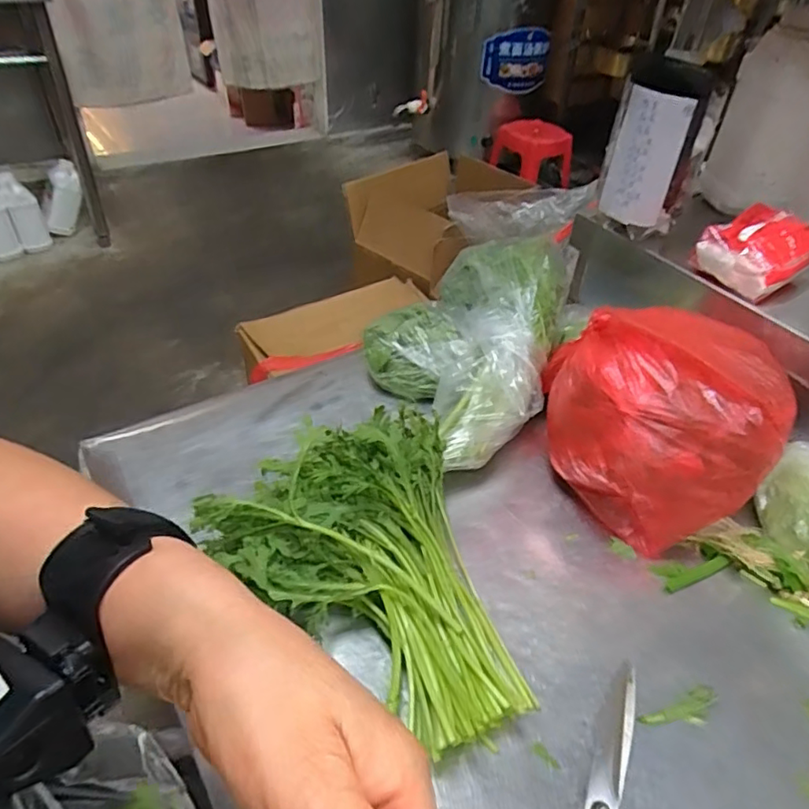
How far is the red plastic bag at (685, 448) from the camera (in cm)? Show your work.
Edge pixels: (545, 413), (797, 413)
True size: about 22.6 cm
Size in the image = 797 - 545 = 252 px
Focal length: about 580 px
Depth = focal length * true size / size in the image = 580 * 22.6 / 252 = 52.0 cm
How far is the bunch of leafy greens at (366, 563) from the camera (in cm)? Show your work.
Edge pixels: (317, 426), (433, 761)
True size: about 25.0 cm
Size in the image = sqrt((433 - 317)^2 + (761 - 426)^2) = 355 px
Depth = focal length * true size / size in the image = 580 * 25.0 / 355 = 40.8 cm
